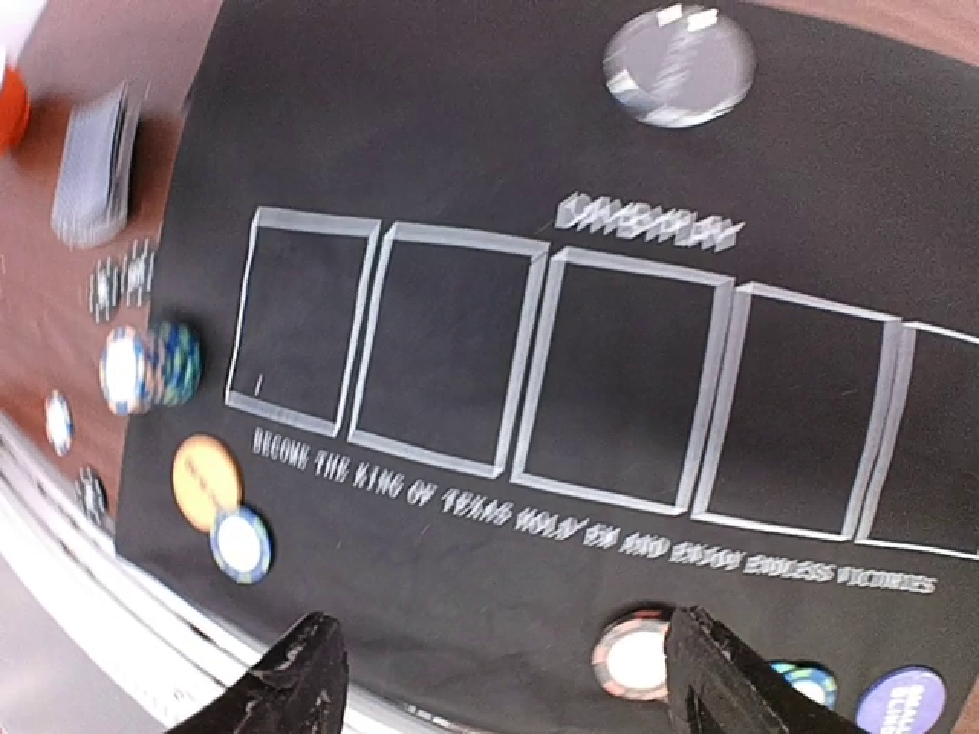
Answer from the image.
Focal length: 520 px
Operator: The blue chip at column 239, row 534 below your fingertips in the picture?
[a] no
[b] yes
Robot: a
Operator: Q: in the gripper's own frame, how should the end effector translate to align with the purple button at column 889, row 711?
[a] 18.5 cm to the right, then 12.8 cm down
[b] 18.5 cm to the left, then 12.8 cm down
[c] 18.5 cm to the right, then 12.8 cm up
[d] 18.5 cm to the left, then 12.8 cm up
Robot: a
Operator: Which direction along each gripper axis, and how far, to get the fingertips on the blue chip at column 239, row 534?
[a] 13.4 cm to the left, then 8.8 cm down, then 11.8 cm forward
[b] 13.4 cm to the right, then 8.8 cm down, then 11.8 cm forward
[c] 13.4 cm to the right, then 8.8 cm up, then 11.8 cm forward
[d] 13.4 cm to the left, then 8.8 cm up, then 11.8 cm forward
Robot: a
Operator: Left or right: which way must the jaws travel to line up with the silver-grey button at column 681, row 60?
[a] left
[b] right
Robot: b
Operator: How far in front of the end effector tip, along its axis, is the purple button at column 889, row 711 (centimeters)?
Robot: 1.7 cm
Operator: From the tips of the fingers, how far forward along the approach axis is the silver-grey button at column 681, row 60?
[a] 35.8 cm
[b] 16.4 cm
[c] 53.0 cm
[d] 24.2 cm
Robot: b
